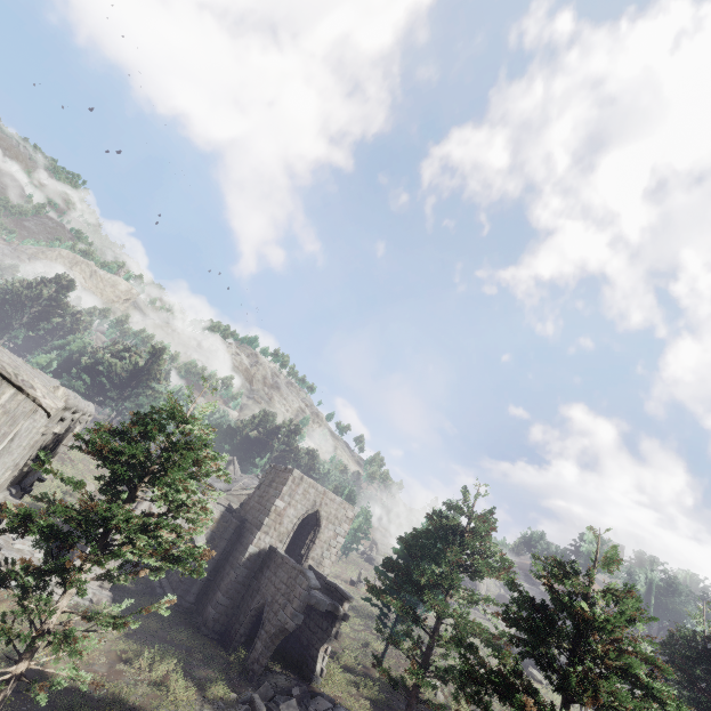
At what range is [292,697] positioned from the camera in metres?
15.0

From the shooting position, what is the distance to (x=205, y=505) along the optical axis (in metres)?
11.9

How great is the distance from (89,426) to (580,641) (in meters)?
80.8

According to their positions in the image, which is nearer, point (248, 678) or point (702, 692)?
point (702, 692)

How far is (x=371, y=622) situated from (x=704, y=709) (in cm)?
2615

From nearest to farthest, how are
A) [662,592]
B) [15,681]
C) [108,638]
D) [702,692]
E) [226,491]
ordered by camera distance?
[15,681]
[702,692]
[108,638]
[226,491]
[662,592]

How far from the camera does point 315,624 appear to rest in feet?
65.7

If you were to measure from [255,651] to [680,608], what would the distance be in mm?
73170

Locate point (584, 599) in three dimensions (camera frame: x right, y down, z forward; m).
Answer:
(5.55, 5.95, 8.79)

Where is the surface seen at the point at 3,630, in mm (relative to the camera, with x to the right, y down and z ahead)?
(-8058, 6331, 8278)

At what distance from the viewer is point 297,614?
55.3 feet

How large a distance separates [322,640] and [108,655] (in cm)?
971

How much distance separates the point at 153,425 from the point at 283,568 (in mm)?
12879

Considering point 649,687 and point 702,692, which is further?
point 702,692

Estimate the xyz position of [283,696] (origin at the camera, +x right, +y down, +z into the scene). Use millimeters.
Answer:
(-3028, 14384, 15167)

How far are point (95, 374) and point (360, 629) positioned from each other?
1669 inches

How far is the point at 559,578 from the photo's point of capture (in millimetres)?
8816

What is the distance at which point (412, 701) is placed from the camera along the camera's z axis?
14.8 m

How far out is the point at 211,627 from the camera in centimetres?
2008

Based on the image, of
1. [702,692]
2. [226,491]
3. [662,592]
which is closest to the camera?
[702,692]

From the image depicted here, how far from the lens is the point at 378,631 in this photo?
51.8 ft

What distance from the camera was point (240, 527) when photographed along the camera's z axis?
79.4 feet

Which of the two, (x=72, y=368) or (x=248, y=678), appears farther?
(x=72, y=368)
